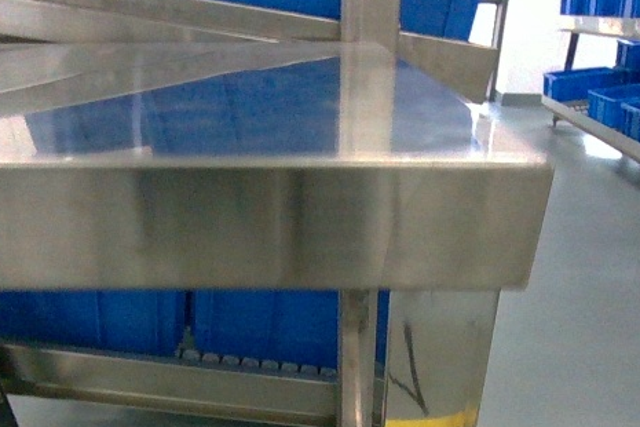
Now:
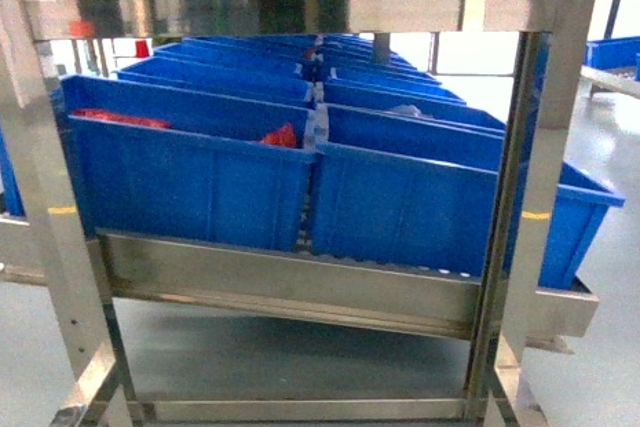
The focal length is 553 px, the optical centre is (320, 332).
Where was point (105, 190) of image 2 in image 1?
[2, 304]
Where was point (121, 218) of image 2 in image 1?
[19, 326]
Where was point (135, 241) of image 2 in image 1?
[26, 349]
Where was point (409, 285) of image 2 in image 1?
[277, 385]
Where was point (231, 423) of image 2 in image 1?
out of view
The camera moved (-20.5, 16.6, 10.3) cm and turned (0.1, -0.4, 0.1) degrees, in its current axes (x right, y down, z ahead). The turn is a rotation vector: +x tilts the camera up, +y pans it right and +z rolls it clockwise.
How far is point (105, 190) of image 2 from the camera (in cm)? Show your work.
Match in image 1: (2, 304)
Lens distortion: small
Without the rotation = (2, 304) rotated by (-0.1, 0.4, -0.1) degrees = (7, 306)
Parallax in y = 306 − 190 = 116 px
Pixels from centre = 306 − 332 = -26 px
Depth = (focal length × move down − pixels from centre × move ahead) ÷ parallax = (553 × 16.6 − (-26) × 10.3) ÷ 116 = (9179.8 − (-267.8)) ÷ 116 = 9447.6 ÷ 116 = 81.4 cm
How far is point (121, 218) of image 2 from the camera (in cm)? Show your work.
Match in image 1: (19, 326)
Lens distortion: small
Without the rotation = (19, 326) rotated by (-0.1, 0.4, -0.1) degrees = (24, 328)
Parallax in y = 328 − 218 = 110 px
Pixels from centre = 328 − 332 = -4 px
Depth = (focal length × move down − pixels from centre × move ahead) ÷ parallax = (553 × 16.6 − (-4) × 10.3) ÷ 110 = (9179.8 − (-41.2)) ÷ 110 = 9221 ÷ 110 = 83.8 cm
